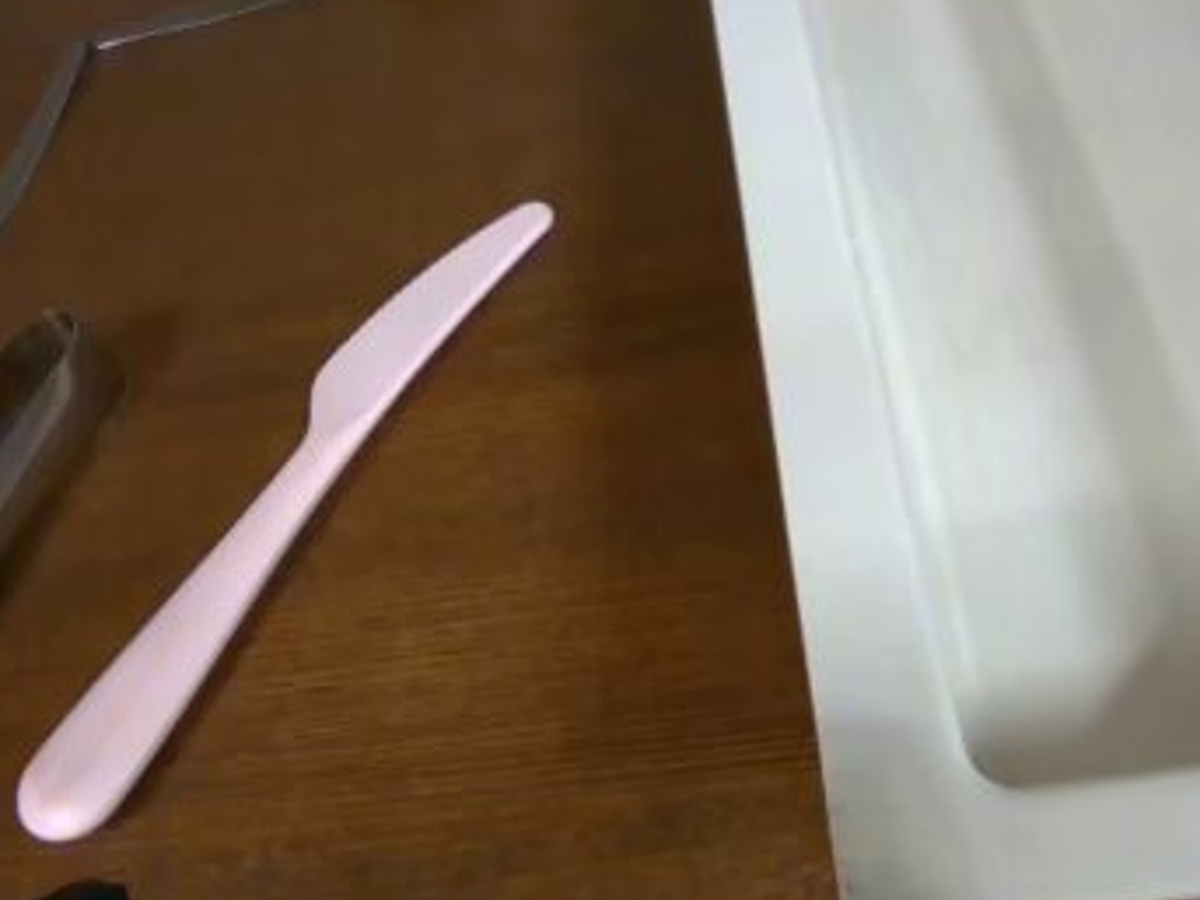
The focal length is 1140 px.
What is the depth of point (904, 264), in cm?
25.3
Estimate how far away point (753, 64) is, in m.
0.216
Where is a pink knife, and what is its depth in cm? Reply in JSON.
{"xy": [106, 740], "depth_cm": 21.8}
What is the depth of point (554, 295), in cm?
26.6
